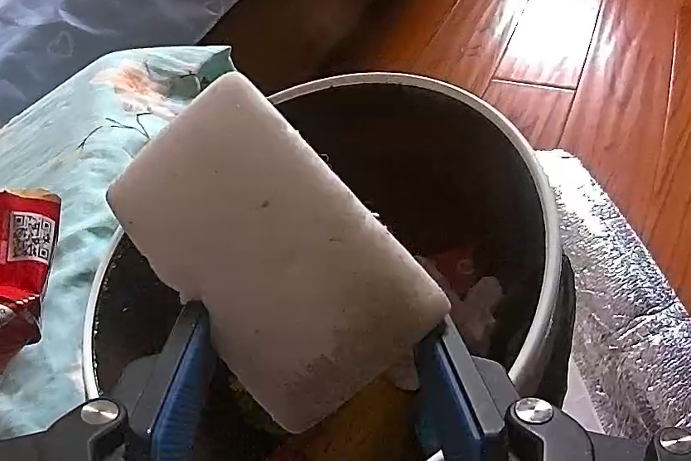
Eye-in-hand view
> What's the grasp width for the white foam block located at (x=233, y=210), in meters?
0.04 m.
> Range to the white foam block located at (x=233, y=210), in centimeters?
12 cm.
